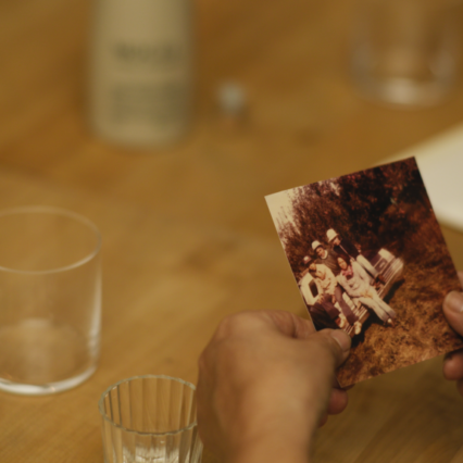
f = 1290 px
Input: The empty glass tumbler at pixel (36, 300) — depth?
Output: Relative to the camera, the empty glass tumbler at pixel (36, 300) sits at a depth of 711 millimeters.
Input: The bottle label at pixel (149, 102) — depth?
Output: Relative to the camera, the bottle label at pixel (149, 102) sits at a depth of 944 millimeters.
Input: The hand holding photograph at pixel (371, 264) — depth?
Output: Relative to the camera, the hand holding photograph at pixel (371, 264) sits at a depth of 678 millimeters.
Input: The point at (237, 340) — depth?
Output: Relative to the camera, the point at (237, 340) sits at a depth of 625 millimeters.
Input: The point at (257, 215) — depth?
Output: Relative to the camera, the point at (257, 215) sits at a depth of 892 millimeters.
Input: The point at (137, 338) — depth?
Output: Relative to the camera, the point at (137, 338) sits at a depth of 757 millimeters.
